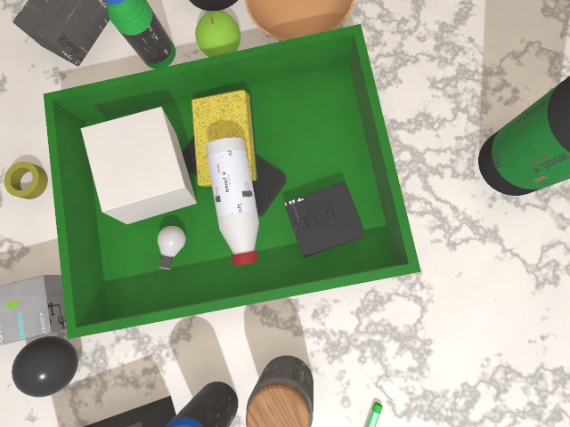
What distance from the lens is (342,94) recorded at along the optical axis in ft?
1.766

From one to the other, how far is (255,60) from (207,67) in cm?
5.9

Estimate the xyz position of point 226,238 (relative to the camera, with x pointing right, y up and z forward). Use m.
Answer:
(-0.067, -0.029, 0.457)

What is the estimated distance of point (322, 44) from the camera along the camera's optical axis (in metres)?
0.482

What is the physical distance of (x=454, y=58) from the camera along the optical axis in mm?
537

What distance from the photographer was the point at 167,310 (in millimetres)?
441

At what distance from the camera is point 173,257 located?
50.6 centimetres

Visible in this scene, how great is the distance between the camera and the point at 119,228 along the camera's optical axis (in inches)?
21.04

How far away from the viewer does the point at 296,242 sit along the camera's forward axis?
1.686 feet

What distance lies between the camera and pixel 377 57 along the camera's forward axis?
54.6 centimetres

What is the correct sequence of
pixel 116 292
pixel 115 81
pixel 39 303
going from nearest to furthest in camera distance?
1. pixel 39 303
2. pixel 115 81
3. pixel 116 292

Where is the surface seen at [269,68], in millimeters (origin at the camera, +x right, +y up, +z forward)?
(-20, 189, 513)

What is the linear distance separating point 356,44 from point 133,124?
27.8 centimetres

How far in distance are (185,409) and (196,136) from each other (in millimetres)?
318

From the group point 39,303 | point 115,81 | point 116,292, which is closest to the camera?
point 39,303

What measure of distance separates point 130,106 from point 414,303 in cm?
45.8

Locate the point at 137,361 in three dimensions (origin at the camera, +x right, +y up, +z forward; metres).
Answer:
(-0.190, -0.191, 0.510)

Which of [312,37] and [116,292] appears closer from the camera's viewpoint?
[312,37]

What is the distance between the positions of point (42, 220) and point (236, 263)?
0.982 feet

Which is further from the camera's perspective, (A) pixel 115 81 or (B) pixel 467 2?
(B) pixel 467 2

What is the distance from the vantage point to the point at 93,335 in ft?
1.702

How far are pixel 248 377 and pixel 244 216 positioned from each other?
209mm
